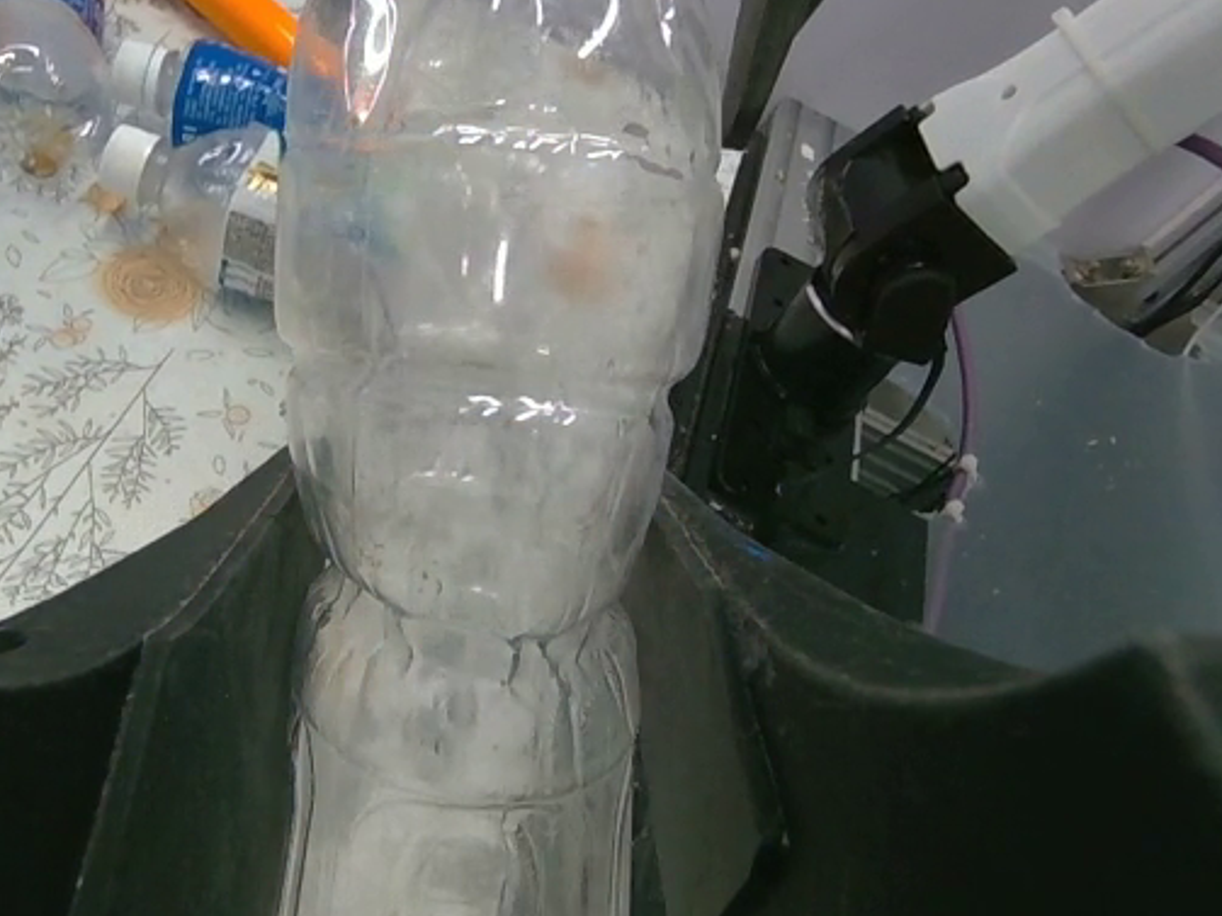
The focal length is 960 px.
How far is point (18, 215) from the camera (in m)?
0.419
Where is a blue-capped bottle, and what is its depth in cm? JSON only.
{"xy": [200, 91], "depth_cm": 43.0}
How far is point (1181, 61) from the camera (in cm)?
34.2
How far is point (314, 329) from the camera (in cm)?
10.6
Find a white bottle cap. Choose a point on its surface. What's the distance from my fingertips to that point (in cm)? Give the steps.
Where the fingertips would meet: at (472, 471), depth ≈ 14.9 cm
White bottle cap: at (137, 66), depth ≈ 43.9 cm
Ahead = object depth − fingertip depth = 43.9 − 14.9 = 29.0 cm
Right of the fingertips ≈ -15.8 cm
Down from the fingertips ≈ -15.2 cm
Total distance = √(ahead² + right² + down²) = √(29.0² + (-15.8)² + (-15.2)²) = 36.4 cm
